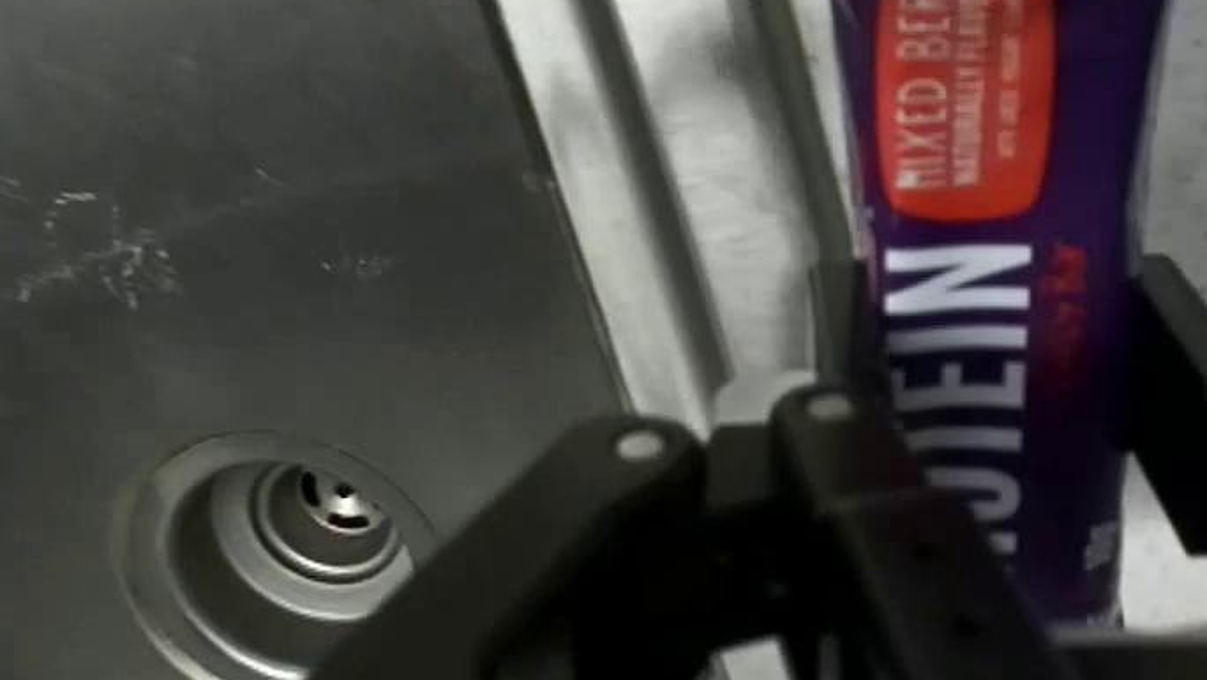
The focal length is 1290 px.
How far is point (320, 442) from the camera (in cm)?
42.2
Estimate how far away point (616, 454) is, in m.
0.120
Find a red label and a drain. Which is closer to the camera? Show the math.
Red label: at (964, 29), depth ≈ 13.5 cm
Drain: at (274, 532), depth ≈ 47.8 cm
Depths: 13.5 < 47.8
Closer: red label
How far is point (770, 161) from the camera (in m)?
0.231
